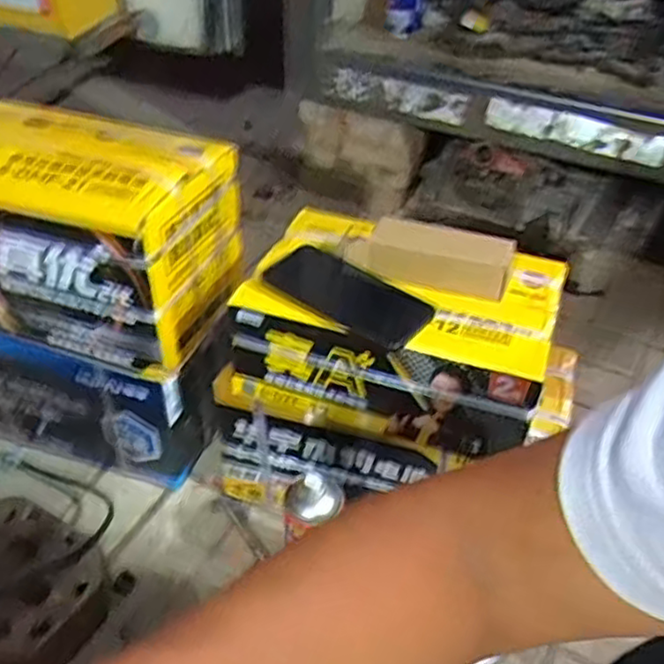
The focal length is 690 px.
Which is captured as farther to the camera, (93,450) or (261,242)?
(261,242)

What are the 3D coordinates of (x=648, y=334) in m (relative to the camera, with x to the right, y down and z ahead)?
(0.535, 0.005, 1.180)

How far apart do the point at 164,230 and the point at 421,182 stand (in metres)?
0.79

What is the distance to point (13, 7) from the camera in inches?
45.30

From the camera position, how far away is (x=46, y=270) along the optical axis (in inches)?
28.42

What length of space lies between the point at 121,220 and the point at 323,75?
794 millimetres

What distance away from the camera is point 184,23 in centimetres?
124.4

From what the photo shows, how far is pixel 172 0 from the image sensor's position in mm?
1221

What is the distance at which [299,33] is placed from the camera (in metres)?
1.31

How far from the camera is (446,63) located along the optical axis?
4.118ft

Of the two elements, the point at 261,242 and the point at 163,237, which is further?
the point at 261,242

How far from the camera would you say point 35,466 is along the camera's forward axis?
0.91 meters

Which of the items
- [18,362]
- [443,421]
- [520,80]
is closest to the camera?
[443,421]

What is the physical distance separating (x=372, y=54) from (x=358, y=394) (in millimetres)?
810

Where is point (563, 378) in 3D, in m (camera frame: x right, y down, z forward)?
(0.271, 0.055, 0.811)

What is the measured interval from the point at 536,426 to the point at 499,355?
135mm

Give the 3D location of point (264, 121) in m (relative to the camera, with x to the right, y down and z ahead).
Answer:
(-0.161, -0.497, 1.672)

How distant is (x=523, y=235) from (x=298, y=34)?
1.843 ft

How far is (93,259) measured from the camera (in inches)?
27.12

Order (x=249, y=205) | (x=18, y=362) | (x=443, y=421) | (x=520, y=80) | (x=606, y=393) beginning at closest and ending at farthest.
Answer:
(x=443, y=421), (x=18, y=362), (x=606, y=393), (x=520, y=80), (x=249, y=205)

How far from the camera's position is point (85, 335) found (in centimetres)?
76.5

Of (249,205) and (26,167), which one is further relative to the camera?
(249,205)

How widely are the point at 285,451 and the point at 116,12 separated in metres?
0.83
